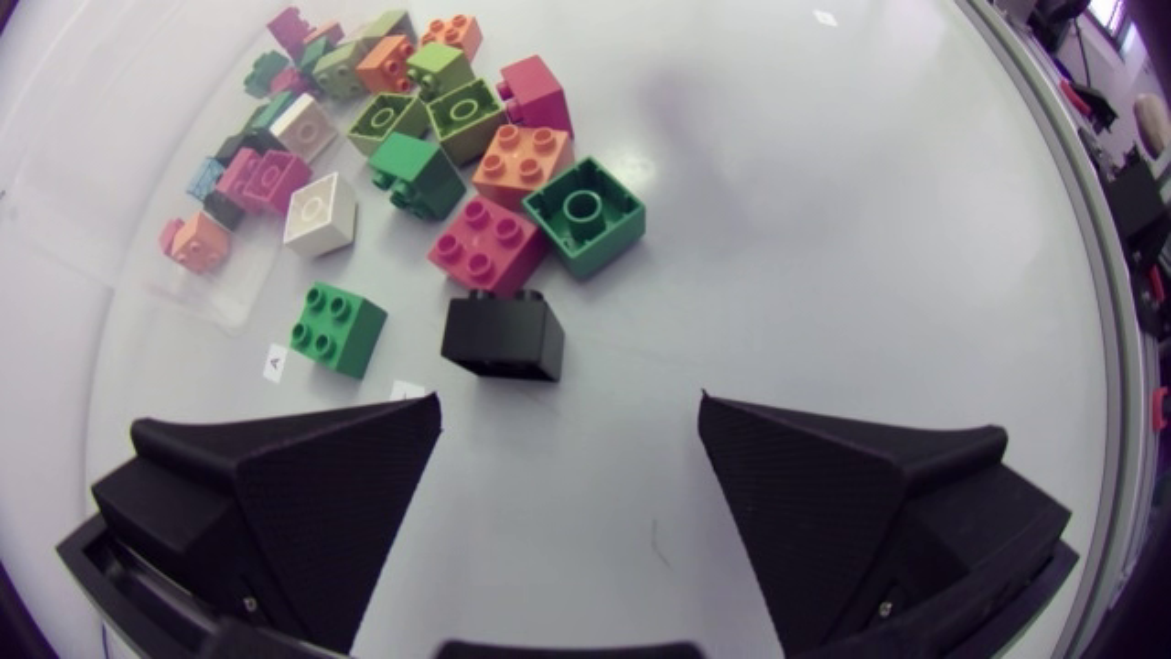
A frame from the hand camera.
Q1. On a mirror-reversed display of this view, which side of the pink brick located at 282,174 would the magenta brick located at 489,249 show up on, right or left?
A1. left

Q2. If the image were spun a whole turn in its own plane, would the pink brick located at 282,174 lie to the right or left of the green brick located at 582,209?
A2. left

